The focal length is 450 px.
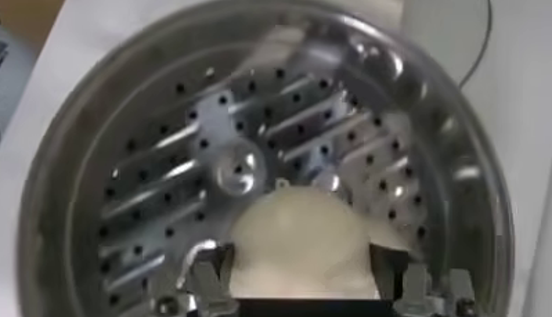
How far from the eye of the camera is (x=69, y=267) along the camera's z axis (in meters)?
0.31

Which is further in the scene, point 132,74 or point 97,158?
point 97,158

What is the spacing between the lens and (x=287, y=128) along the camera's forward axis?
1.140 ft

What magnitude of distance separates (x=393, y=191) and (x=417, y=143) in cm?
4.2

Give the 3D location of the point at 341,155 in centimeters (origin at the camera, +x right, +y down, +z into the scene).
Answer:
(5.0, -0.2, 35.0)

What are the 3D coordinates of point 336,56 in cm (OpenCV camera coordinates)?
(4.6, -7.8, 34.2)

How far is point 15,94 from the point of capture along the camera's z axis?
94.3cm

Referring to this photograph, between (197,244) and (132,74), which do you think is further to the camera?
(197,244)

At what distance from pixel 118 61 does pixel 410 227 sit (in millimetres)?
241

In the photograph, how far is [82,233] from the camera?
31.7 cm

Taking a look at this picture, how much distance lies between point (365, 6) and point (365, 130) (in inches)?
3.71

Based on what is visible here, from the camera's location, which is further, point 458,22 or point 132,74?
point 458,22

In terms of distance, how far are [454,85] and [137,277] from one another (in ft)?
0.82

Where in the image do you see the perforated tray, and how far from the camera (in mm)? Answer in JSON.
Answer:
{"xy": [180, 169], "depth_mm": 332}

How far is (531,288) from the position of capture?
20.37 inches

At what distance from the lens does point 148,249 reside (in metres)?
0.32

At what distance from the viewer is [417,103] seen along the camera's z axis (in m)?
0.33

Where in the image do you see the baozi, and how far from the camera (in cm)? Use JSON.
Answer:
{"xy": [303, 238], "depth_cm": 23.0}

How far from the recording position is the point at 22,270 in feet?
0.81
